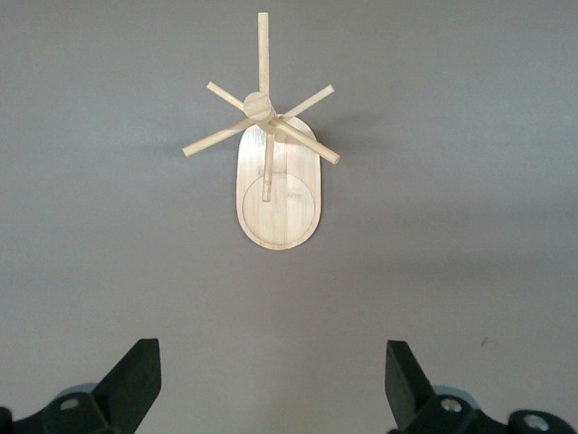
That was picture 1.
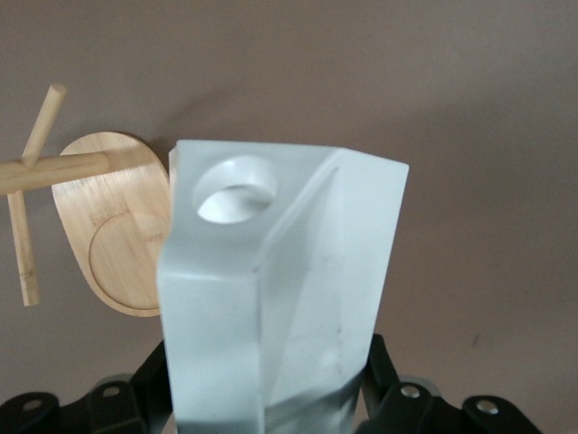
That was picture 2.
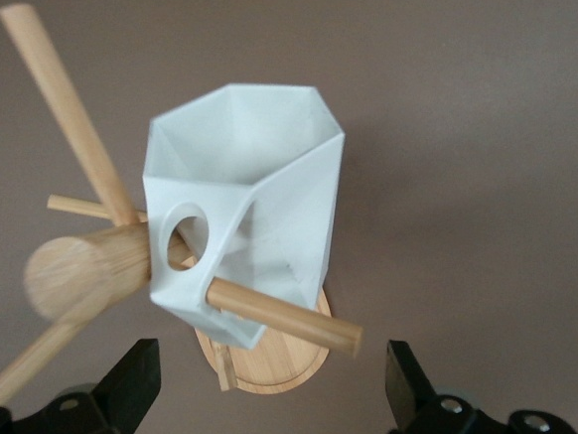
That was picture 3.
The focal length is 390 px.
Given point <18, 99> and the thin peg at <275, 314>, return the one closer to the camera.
thin peg at <275, 314>
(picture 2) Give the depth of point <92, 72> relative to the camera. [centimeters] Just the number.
41.3
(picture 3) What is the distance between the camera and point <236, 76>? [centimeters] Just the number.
38.6
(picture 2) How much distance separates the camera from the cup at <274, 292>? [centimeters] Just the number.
9.4
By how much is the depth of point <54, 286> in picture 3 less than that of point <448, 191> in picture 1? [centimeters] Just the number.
51.6
